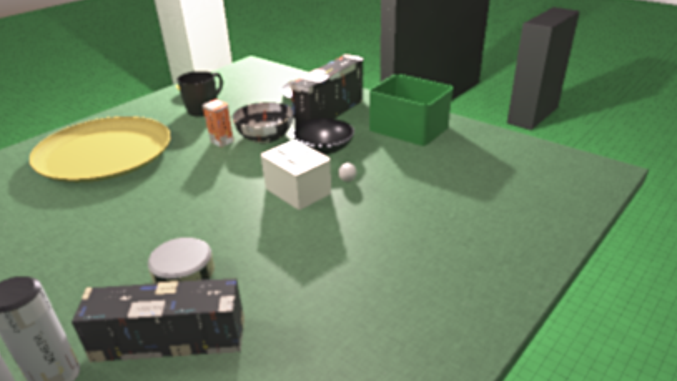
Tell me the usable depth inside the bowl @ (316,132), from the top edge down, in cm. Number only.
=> 3.6
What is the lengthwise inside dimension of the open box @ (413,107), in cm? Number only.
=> 13.0
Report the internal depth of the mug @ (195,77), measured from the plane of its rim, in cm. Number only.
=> 7.4
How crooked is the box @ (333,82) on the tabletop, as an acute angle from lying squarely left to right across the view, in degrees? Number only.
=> 54
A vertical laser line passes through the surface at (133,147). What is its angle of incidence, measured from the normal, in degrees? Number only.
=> 0
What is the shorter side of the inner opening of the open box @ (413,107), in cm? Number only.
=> 10.3
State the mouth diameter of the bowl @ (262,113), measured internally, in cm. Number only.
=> 11.7
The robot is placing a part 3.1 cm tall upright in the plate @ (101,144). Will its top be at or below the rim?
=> nope
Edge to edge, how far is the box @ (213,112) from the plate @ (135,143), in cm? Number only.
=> 7.3
